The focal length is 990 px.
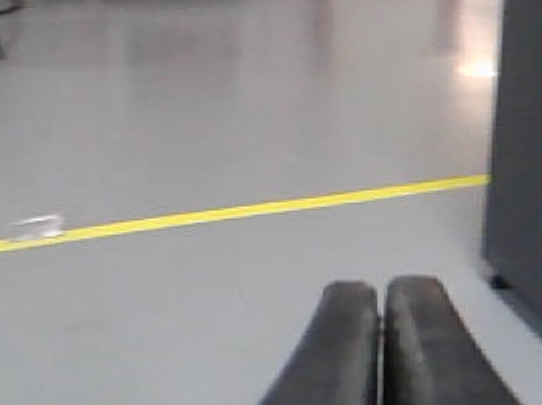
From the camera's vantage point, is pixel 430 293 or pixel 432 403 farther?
pixel 430 293

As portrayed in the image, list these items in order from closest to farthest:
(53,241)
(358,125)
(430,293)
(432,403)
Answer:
1. (432,403)
2. (430,293)
3. (53,241)
4. (358,125)

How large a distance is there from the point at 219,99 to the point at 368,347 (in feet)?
10.126

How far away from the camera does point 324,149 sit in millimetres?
2749

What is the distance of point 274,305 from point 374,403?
75.15 inches

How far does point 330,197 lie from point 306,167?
21.4 centimetres

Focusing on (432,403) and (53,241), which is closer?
(432,403)

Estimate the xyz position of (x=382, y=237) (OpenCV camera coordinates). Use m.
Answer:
(0.252, 0.081, 2.252)

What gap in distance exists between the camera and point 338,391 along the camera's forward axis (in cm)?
9.1

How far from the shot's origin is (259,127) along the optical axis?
2924 millimetres

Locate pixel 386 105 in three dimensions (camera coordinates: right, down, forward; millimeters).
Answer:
(361, -304, 3090)

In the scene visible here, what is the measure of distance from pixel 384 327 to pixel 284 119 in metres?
2.886

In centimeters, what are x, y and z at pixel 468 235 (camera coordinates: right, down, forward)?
(45.0, 7.8, 225.0)

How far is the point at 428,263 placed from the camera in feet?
7.009

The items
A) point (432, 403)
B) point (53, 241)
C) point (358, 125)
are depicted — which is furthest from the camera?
point (358, 125)

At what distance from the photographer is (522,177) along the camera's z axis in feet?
6.030

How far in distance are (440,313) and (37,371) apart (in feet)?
5.823

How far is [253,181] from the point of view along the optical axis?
2560 millimetres

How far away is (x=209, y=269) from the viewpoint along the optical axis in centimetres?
212.9

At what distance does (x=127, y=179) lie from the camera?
2583 mm

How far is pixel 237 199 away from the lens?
8.044 feet

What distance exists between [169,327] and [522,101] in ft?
2.577
